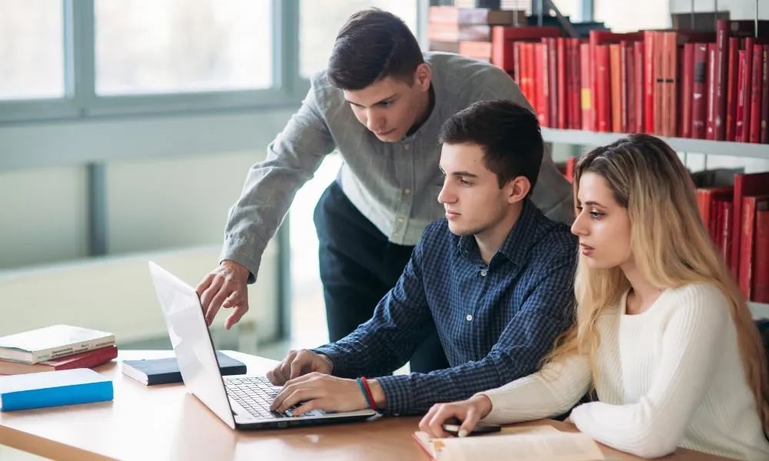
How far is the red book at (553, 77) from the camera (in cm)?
320.5
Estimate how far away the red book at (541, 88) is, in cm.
323.8
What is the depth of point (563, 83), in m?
3.184
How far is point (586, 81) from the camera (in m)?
3.123
